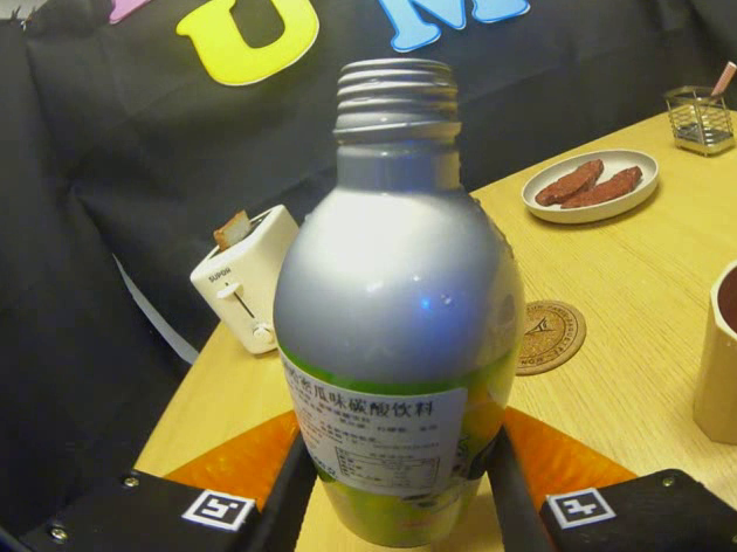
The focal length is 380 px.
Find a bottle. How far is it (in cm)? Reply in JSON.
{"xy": [400, 288], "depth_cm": 7.4}
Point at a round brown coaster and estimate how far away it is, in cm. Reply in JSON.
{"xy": [557, 323], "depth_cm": 29.4}
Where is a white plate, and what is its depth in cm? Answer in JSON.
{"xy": [619, 159], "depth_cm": 49.8}
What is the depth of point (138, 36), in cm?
54.8
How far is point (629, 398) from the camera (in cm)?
19.8
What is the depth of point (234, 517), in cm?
6.1
